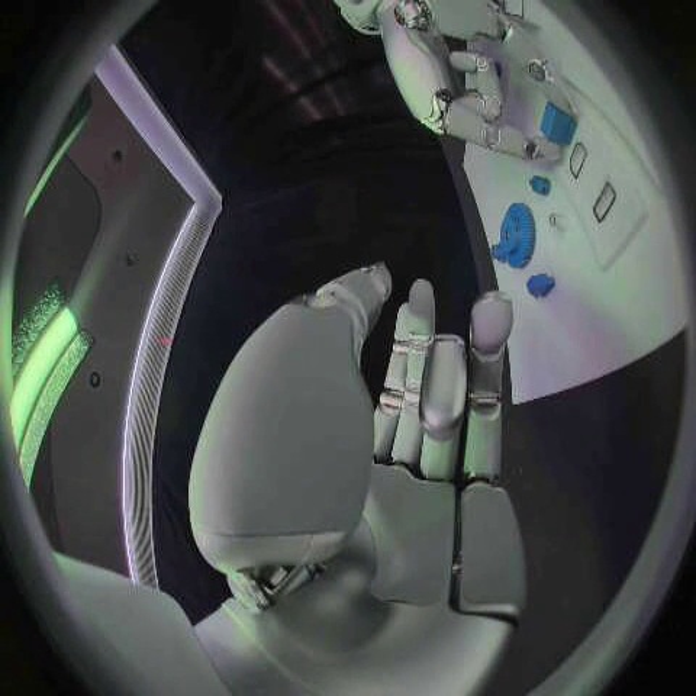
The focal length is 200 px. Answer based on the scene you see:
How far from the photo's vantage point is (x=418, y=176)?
829 mm

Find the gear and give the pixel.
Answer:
(518, 228)

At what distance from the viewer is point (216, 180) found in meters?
1.326

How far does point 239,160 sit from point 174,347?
131.8cm

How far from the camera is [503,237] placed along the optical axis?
184 millimetres

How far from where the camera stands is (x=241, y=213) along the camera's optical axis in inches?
47.24

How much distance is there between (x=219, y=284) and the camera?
3.371 ft

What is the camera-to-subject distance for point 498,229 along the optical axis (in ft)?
0.762

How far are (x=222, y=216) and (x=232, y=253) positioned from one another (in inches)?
21.67

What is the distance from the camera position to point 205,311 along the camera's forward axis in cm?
100.3

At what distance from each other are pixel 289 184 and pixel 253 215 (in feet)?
0.974

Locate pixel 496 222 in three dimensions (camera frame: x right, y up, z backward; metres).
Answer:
(0.226, 0.154, -0.232)

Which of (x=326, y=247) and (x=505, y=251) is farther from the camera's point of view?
(x=326, y=247)

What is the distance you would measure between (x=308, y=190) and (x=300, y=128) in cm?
52.4

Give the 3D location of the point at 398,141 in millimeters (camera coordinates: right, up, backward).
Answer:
(290, 1005, -936)

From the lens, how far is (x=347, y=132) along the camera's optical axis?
110.6 centimetres

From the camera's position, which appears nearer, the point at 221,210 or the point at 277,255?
the point at 277,255

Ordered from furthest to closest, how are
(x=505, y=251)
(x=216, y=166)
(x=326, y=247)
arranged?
(x=216, y=166) > (x=326, y=247) > (x=505, y=251)
